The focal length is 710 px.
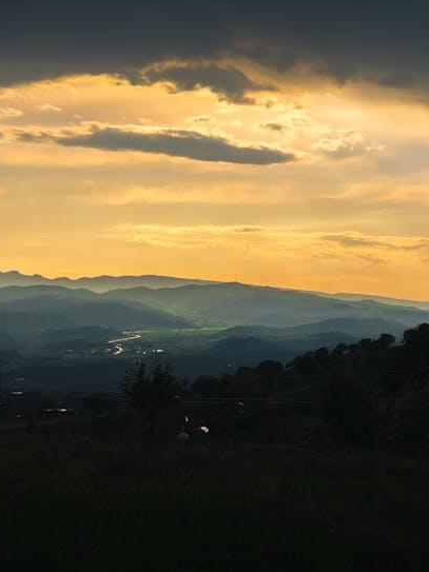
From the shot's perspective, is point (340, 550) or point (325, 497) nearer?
point (340, 550)

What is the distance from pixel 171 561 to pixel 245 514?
7918 millimetres

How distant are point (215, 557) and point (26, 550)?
556 cm

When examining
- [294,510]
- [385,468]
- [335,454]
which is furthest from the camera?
[335,454]

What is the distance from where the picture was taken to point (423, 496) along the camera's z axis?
34.9m

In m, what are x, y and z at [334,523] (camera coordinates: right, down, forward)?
(4.57, 9.04, 27.05)

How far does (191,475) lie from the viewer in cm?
3873

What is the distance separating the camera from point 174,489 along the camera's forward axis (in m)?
32.9

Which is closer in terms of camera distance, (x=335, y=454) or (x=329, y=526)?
(x=329, y=526)

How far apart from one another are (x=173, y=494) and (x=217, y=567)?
454 inches

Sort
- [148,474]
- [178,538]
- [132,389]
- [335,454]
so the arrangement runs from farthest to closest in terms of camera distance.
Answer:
[132,389] → [335,454] → [148,474] → [178,538]

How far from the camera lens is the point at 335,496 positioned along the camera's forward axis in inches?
1323

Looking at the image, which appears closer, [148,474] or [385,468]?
[148,474]

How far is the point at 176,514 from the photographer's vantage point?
26.9 m

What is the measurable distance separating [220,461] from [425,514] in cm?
1948

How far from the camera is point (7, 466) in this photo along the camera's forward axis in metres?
39.9

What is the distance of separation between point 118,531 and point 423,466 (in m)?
31.3

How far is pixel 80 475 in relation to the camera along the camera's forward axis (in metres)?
36.1

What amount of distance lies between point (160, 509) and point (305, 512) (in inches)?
225

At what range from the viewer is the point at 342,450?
248ft

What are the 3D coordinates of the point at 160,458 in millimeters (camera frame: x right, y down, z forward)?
(-3605, 11598, 47443)

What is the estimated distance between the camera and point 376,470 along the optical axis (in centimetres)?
4569

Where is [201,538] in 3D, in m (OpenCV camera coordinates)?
(-0.42, 8.30, 23.22)
